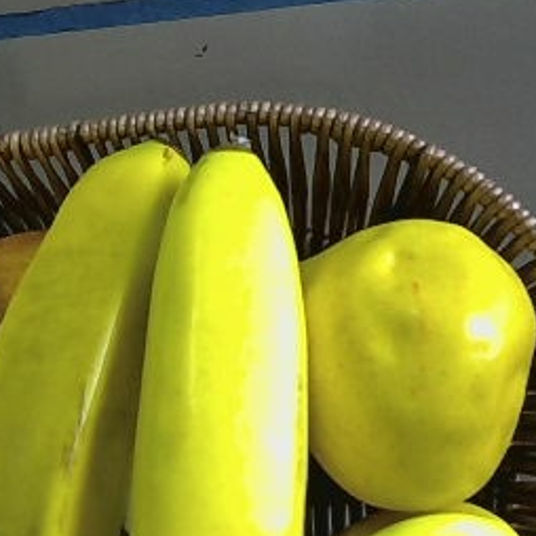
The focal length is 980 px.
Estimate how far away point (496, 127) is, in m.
0.317
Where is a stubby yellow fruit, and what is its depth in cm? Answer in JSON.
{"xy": [423, 326], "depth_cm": 23.7}
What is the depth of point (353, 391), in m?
0.241
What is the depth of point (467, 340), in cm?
23.6
